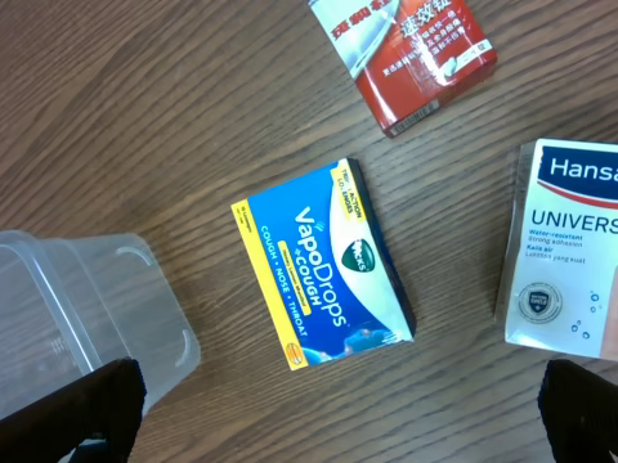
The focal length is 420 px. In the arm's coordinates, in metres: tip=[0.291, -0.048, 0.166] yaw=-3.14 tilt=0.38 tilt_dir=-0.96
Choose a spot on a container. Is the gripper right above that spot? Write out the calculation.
Container: at (66, 287)
Where the gripper would land: (399, 253)
Offset right in the image ~ -0.169 m
Offset up in the image ~ -0.012 m
Image right, in the arm's axes = (cos(yaw), sin(yaw)) = (cos(-3.14), sin(-3.14)) = (-1.000, -0.002)
Image up, in the arm's axes = (-sin(yaw), cos(yaw)) = (0.002, -1.000)
Move = offset right * image right + offset up * image up = -0.169 * (-1.000, -0.002) + (-0.012) * (0.002, -1.000) = (0.169, 0.012) m
Target = tip + move = (0.291, -0.048) + (0.169, 0.012) = (0.460, -0.036) m
Distance to move = sqrt(0.169**2 + 0.012**2) = 0.169 m
Lined up (within 0.02 m)? 0.169 >= 0.02, so no
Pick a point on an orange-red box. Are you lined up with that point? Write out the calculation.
Orange-red box: at (415, 50)
Where the gripper would land: (399, 253)
Offset right in the image ~ 0.008 m
Offset up in the image ~ 0.115 m
Image right, in the arm's axes = (cos(yaw), sin(yaw)) = (cos(-3.14), sin(-3.14)) = (-1.000, -0.002)
Image up, in the arm's axes = (-sin(yaw), cos(yaw)) = (0.002, -1.000)
Move = offset right * image right + offset up * image up = 0.008 * (-1.000, -0.002) + 0.115 * (0.002, -1.000) = (-0.008, -0.115) m
Target = tip + move = (0.291, -0.048) + (-0.008, -0.115) = (0.283, -0.163) m
Distance to move = sqrt((-0.008)**2 + (-0.115)**2) = 0.115 m
Lined up (within 0.02 m)? 0.115 >= 0.02, so no
